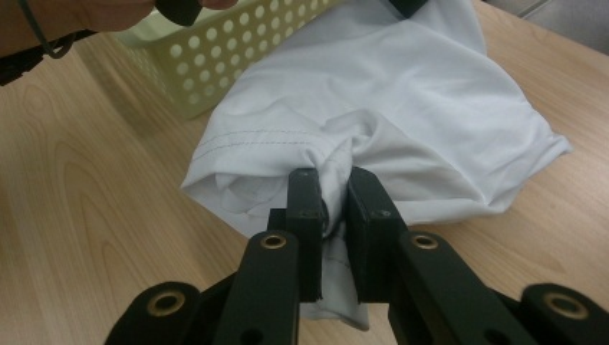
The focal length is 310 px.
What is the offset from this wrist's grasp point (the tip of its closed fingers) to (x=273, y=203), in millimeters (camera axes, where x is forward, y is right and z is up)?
(18, -21, -7)

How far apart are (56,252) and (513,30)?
475 millimetres

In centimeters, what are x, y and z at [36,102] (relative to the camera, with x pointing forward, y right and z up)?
(29.6, -25.5, 6.6)

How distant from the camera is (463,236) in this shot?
212 millimetres

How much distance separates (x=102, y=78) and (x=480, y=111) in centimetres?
33.9

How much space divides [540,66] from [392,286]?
1.131 feet

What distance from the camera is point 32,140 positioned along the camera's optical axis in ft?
0.886

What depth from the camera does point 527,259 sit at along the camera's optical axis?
0.202 meters

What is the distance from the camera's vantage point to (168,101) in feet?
0.960

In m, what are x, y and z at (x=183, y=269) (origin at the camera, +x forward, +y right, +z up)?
(0.204, -0.079, -0.064)

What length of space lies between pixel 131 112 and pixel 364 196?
273 millimetres

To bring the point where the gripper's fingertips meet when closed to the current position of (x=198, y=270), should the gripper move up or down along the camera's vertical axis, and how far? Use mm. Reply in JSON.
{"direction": "down", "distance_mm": 58}

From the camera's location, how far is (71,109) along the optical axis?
0.952ft

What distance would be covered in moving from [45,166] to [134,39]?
0.450 feet

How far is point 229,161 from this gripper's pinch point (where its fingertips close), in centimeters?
3.9

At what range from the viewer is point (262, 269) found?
0.062m

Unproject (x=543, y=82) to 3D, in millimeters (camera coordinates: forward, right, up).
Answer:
(296, 230, 86)

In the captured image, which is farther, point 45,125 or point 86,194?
point 45,125

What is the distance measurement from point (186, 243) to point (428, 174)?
165mm

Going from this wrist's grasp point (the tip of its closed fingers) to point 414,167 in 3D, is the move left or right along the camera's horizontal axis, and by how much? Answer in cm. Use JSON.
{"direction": "right", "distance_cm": 3.7}

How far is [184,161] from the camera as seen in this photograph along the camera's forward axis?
0.253m

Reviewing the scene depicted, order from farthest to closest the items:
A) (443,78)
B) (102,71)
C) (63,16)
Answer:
(102,71)
(443,78)
(63,16)

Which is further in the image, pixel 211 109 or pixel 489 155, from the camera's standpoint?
pixel 211 109

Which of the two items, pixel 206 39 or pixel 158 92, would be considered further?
pixel 158 92

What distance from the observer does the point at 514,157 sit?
15.0 centimetres

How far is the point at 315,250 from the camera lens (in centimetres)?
7.7

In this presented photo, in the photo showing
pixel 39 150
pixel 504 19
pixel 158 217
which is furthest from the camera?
pixel 504 19
